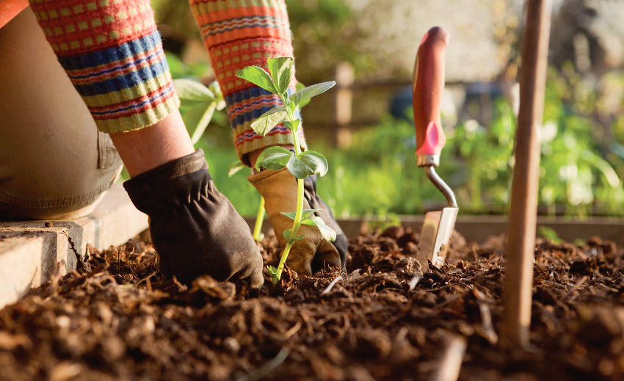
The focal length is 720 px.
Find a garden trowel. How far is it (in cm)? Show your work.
Position in the image: (432, 143)
Edges: (429, 31), (436, 266)
Size in the image = sqrt((436 - 429)^2 + (266 - 31)^2) = 235 px
Actual size ≈ 28.5 cm
Depth = focal length * actual size / size in the image = 720 * 28.5 / 235 = 87.3 cm
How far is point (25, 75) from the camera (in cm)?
89.3
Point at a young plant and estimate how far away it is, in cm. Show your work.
Position in the image: (283, 154)
Edges: (278, 57), (280, 277)
Size in the image = sqrt((280 - 278)^2 + (277 - 57)^2) = 220 px
Actual size ≈ 22.7 cm
Depth = focal length * actual size / size in the image = 720 * 22.7 / 220 = 74.3 cm
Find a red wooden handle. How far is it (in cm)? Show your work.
Position in the image: (429, 92)
Edges: (426, 154), (434, 26)
Size in the image = sqrt((434 - 426)^2 + (154 - 26)^2) = 128 px
Actual size ≈ 15.3 cm
Depth = focal length * actual size / size in the image = 720 * 15.3 / 128 = 86.1 cm
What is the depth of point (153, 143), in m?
0.717
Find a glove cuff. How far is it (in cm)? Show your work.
Position in the image: (170, 183)
Edges: (130, 198), (207, 169)
Size in the image = sqrt((207 - 130)^2 + (198 - 169)^2) = 82 px
Actual size ≈ 8.2 cm
Depth = focal length * actual size / size in the image = 720 * 8.2 / 82 = 72.0 cm
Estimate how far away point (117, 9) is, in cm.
67.5
